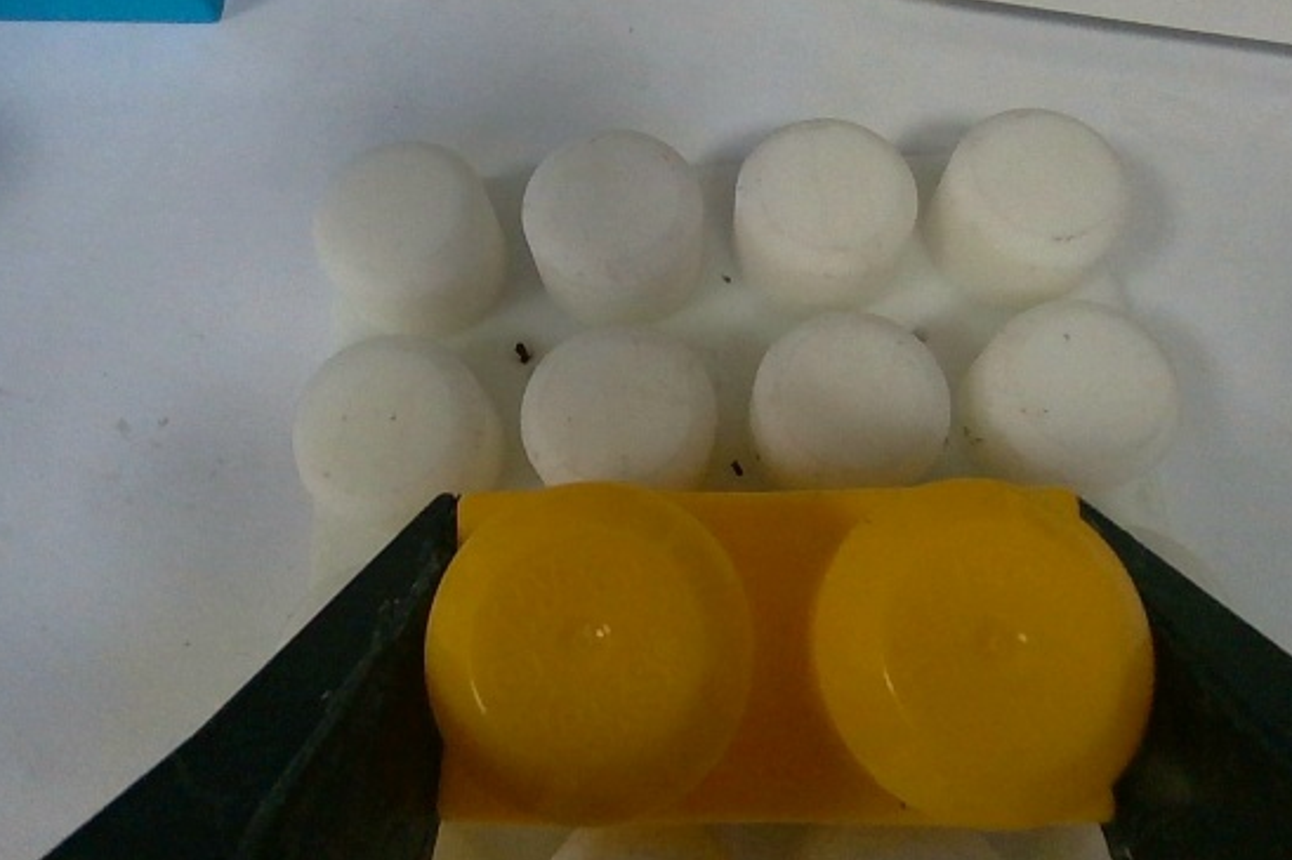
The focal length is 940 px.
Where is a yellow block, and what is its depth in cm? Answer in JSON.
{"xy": [920, 656], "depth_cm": 7.3}
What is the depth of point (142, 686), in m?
0.135
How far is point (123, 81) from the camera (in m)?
0.173
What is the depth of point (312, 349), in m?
0.153
